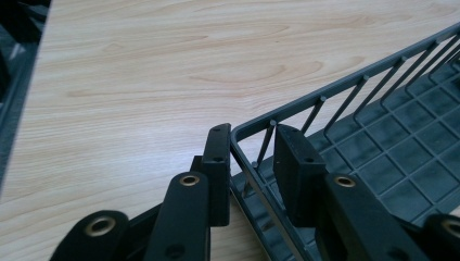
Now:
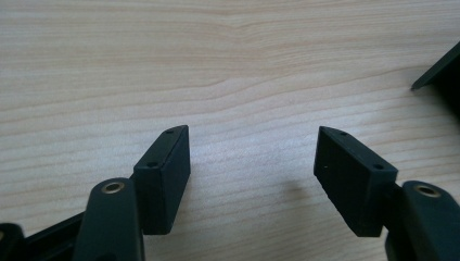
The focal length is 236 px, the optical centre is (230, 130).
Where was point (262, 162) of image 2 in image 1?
hidden
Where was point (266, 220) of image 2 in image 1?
out of view
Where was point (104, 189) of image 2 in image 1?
on the gripper
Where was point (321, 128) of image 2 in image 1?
on the gripper
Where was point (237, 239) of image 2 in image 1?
out of view
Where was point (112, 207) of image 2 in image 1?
on the gripper
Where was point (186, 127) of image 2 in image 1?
on the gripper
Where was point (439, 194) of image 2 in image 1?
on the gripper
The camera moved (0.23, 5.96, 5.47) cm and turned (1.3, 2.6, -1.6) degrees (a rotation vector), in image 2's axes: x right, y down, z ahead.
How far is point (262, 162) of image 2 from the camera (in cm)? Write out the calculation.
Match in image 1: hidden, so can't triangulate
Depth ~ 12.1 cm
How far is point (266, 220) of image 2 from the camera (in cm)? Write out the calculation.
Match in image 1: out of view, so can't triangulate
Depth ~ 10.7 cm
